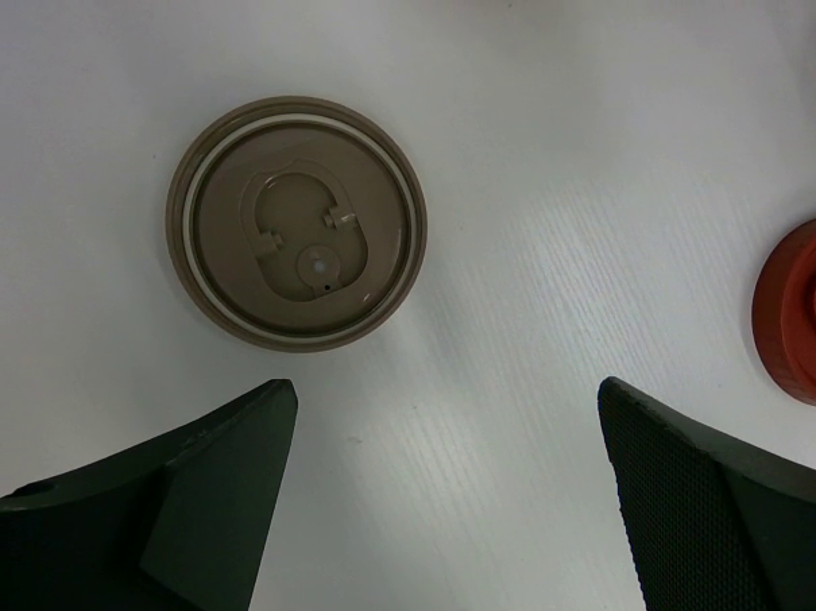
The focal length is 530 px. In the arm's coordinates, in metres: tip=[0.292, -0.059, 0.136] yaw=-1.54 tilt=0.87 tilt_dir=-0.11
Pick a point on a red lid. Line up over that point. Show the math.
Red lid: at (807, 304)
Going straight down, the gripper lands at: (405, 360)
Offset right in the image: about 0.224 m
Offset up in the image: about 0.029 m
Image right, in the arm's axes = (cos(yaw), sin(yaw)) = (cos(-1.54), sin(-1.54)) = (0.031, -1.000)
Image up, in the arm's axes = (-sin(yaw), cos(yaw)) = (1.000, 0.031)
Move = offset right * image right + offset up * image up = 0.224 * (0.031, -1.000) + 0.029 * (1.000, 0.031) = (0.036, -0.223) m
Target = tip + move = (0.292, -0.059) + (0.036, -0.223) = (0.328, -0.282) m
Distance to move = sqrt(0.036^2 + (-0.223)^2) = 0.226 m
Lined up already (within 0.02 m)? 0.226 >= 0.02, so no
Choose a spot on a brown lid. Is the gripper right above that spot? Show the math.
Brown lid: at (298, 208)
Going straight down, the gripper lands at: (405, 360)
Offset right in the image: about -0.052 m
Offset up in the image: about 0.074 m
Image right, in the arm's axes = (cos(yaw), sin(yaw)) = (cos(-1.54), sin(-1.54)) = (0.031, -1.000)
Image up, in the arm's axes = (-sin(yaw), cos(yaw)) = (1.000, 0.031)
Move = offset right * image right + offset up * image up = -0.052 * (0.031, -1.000) + 0.074 * (1.000, 0.031) = (0.072, 0.054) m
Target = tip + move = (0.292, -0.059) + (0.072, 0.054) = (0.364, -0.005) m
Distance to move = sqrt(0.072^2 + 0.054^2) = 0.090 m
Lined up (within 0.02 m)? 0.090 >= 0.02, so no
